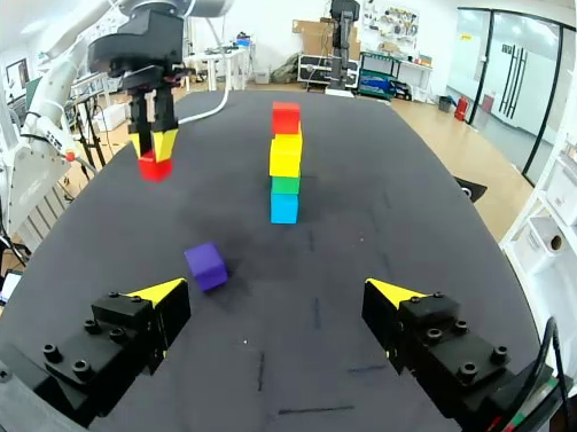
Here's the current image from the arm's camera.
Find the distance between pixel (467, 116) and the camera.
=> 3093 millimeters
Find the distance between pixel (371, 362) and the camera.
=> 167 millimeters
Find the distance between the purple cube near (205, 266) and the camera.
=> 198 millimeters
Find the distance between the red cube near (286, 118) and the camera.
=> 250 millimeters
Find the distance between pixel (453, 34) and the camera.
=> 2703 millimeters
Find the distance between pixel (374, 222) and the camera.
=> 290 millimeters
